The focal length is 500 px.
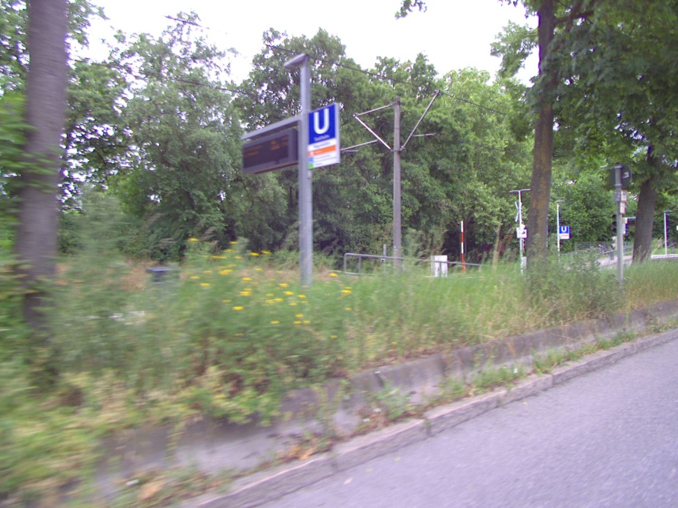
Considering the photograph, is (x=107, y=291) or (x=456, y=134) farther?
(x=456, y=134)

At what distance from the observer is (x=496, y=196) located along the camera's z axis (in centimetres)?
4362

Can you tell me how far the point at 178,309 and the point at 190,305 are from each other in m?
0.56

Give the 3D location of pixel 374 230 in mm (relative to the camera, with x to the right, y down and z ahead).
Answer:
(2017, -1305, 28985)

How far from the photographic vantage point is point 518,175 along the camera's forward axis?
46230 millimetres

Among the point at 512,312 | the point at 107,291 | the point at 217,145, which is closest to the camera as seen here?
the point at 107,291

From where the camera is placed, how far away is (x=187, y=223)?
21.4m

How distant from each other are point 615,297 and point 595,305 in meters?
0.57

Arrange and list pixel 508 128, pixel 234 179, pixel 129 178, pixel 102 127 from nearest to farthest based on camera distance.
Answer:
1. pixel 508 128
2. pixel 102 127
3. pixel 234 179
4. pixel 129 178

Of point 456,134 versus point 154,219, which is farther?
point 456,134

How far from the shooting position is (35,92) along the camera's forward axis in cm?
344

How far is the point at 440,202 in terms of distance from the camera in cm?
3343

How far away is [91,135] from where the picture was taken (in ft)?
67.8

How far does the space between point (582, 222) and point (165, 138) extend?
3998cm

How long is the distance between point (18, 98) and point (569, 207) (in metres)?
49.4

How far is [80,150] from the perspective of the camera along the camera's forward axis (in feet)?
59.2

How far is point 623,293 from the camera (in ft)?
28.1

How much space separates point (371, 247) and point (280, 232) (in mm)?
5876

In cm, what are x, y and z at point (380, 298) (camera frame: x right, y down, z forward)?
(41, 42, 502)

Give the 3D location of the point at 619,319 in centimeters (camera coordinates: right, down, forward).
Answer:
(426, 95, 780)

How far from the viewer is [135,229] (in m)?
20.3

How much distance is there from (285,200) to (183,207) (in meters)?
6.81
